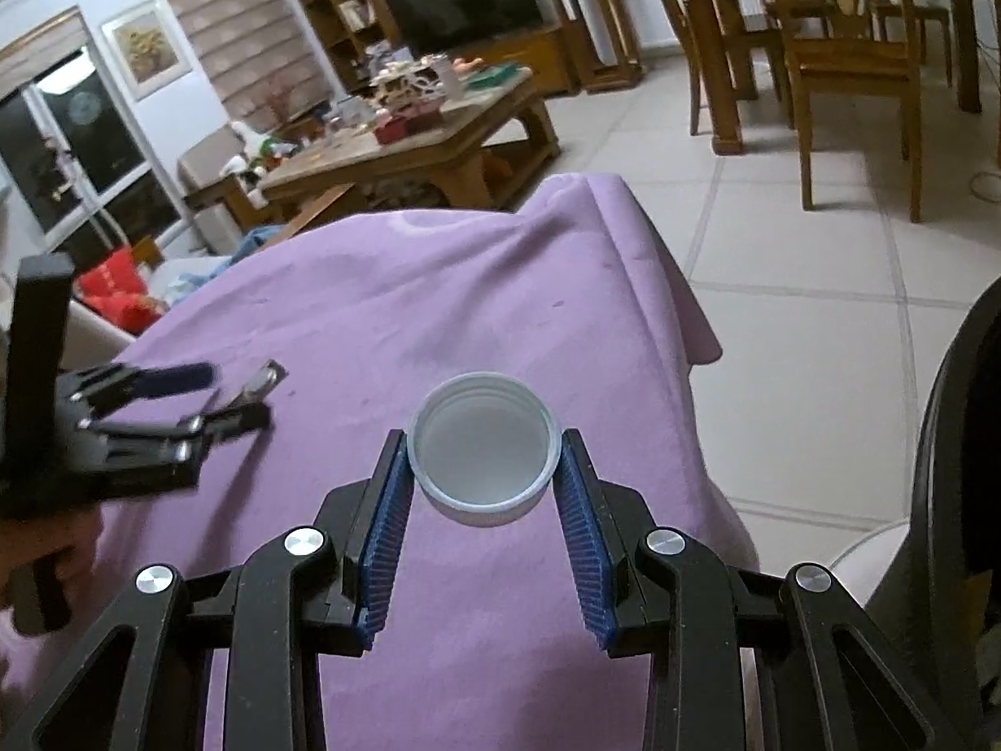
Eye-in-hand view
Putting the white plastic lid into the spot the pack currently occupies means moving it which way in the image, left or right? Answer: left
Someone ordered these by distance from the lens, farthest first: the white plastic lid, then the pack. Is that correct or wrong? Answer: wrong
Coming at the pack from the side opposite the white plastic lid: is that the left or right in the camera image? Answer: left
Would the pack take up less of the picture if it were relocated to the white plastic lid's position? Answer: no
